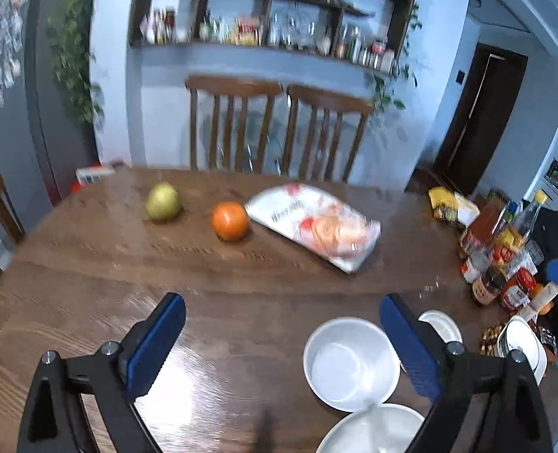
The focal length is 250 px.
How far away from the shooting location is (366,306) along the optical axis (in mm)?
357

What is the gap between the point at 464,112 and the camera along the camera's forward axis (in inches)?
97.42

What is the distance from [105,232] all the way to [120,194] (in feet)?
0.386

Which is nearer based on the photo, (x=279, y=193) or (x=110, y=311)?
(x=110, y=311)

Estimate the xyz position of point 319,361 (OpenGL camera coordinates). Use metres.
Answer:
(0.048, -0.163, -0.267)

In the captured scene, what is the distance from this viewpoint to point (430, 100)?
118.1 centimetres

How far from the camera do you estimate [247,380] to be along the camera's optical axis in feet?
0.821

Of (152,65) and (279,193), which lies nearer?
(279,193)

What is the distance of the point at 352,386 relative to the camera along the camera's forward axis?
252 mm

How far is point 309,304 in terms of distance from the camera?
1.140ft

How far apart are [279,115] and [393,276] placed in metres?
1.069

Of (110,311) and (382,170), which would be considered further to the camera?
(382,170)

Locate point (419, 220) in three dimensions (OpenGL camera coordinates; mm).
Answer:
(363, 16, -574)

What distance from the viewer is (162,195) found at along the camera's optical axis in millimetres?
396

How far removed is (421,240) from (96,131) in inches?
60.19

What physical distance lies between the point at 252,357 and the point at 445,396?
0.266 m

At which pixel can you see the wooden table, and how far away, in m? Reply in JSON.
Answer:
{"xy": [80, 269], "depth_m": 0.306}

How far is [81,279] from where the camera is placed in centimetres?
29.4
